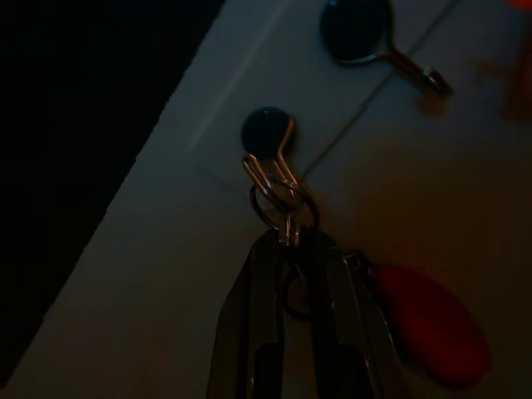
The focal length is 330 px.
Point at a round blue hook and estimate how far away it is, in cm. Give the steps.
Position in the image: (268, 134)
Edge pixels: (266, 107), (272, 203)
Apparent span = √((272 - 266)² + (203 - 107)²) = 96 px
Real span ≈ 3.2 cm
Depth = focal length × real span / apparent span = 330 × 3.2 / 96 = 11.0 cm
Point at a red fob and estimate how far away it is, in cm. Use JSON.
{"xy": [428, 322], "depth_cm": 8.7}
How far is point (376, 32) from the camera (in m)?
0.094
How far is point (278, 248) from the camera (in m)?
0.094
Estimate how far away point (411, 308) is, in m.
0.089
